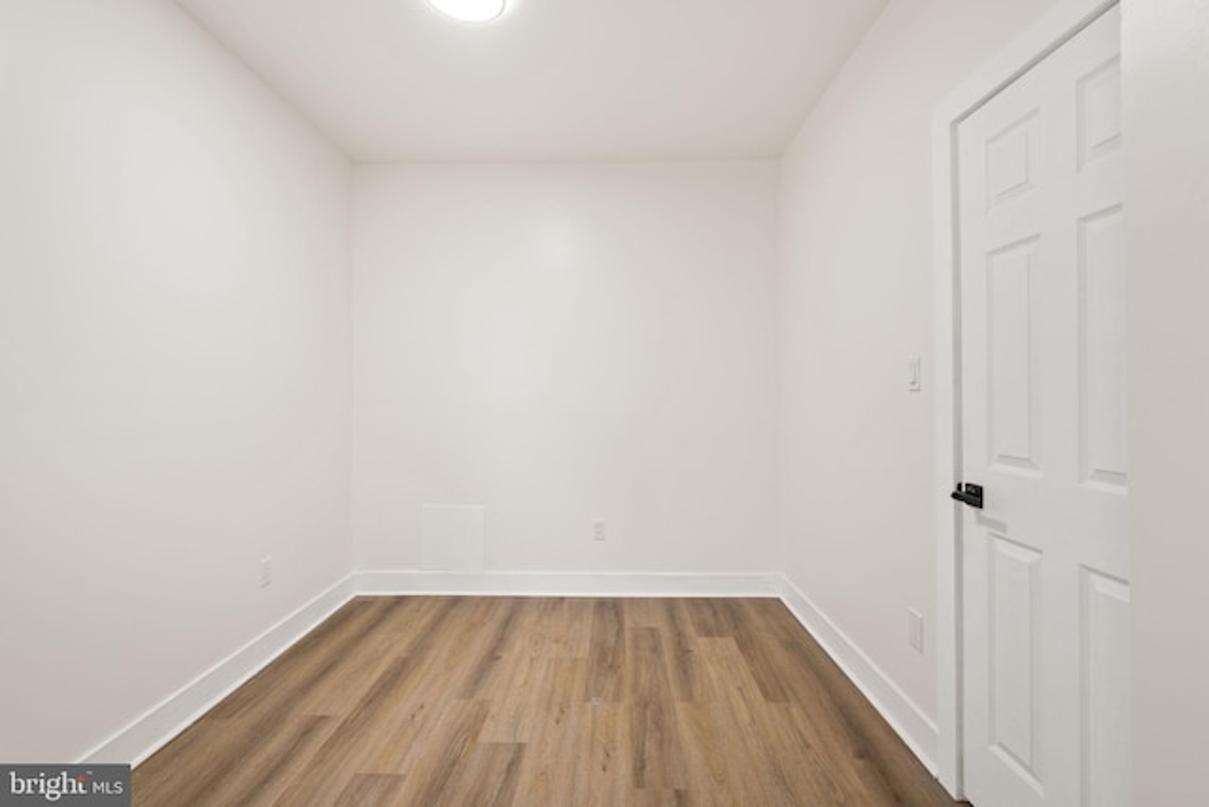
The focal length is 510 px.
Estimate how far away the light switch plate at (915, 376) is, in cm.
179.2
